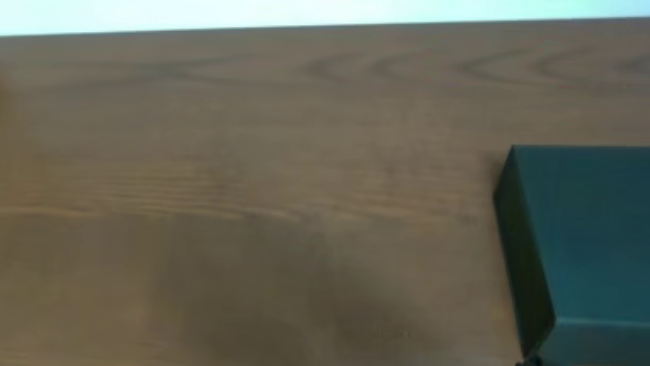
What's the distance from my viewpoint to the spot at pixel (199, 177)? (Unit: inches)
I'd say 24.9 inches.

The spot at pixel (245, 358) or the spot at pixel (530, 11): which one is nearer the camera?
The spot at pixel (245, 358).

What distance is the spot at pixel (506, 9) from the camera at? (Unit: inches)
Roughly 31.3 inches from the viewpoint.

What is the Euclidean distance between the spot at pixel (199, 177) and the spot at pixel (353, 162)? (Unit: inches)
Close to 7.0 inches.

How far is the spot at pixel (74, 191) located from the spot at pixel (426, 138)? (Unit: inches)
I'd say 16.5 inches.

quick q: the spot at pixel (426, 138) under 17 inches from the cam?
No

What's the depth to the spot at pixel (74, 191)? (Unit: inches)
It's roughly 24.4 inches from the lens.

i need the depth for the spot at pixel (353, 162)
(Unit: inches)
25.4 inches.

